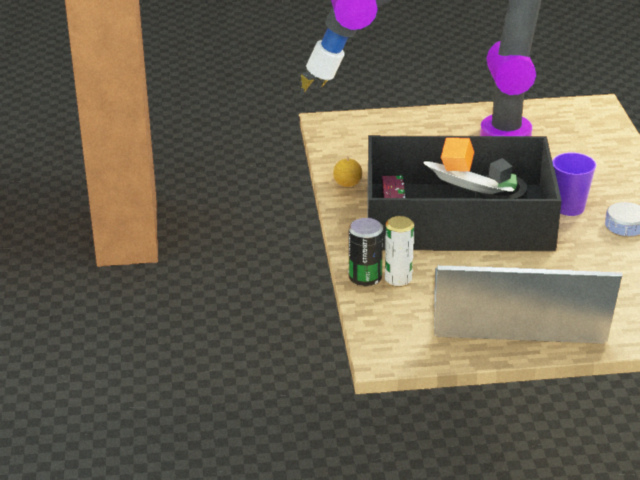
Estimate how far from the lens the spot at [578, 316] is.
2.47 metres

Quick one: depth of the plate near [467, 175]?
2.92 metres

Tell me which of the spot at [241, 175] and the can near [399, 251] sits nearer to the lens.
the can near [399, 251]

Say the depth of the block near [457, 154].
2.85 metres

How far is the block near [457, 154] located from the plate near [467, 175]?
0.08 metres

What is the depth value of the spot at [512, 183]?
2.85 metres

